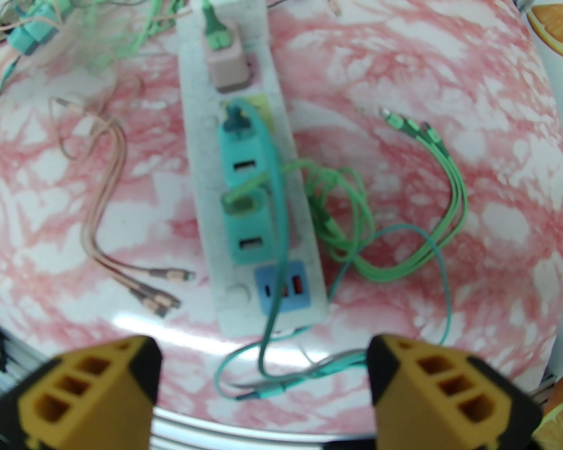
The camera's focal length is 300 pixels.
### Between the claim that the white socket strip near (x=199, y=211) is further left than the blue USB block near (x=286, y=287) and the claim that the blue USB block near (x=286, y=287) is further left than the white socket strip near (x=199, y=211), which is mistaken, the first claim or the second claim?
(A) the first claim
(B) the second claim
B

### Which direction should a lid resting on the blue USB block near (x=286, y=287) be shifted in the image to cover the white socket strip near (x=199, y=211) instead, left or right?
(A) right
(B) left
B

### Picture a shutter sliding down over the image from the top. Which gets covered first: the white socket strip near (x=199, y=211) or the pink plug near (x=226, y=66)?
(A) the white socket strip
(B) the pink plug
B

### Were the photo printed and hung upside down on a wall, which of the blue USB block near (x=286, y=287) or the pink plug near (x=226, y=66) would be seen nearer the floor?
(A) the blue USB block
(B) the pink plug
B

